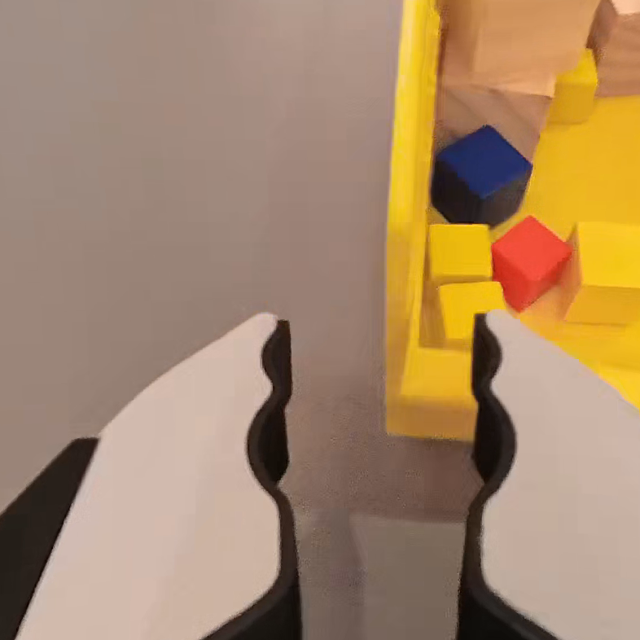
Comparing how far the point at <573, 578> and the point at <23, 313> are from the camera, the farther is the point at <23, 313>.
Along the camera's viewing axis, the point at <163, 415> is 3.9 inches out.
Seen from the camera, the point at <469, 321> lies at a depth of 7.9 inches.
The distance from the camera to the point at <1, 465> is 8.1 inches.
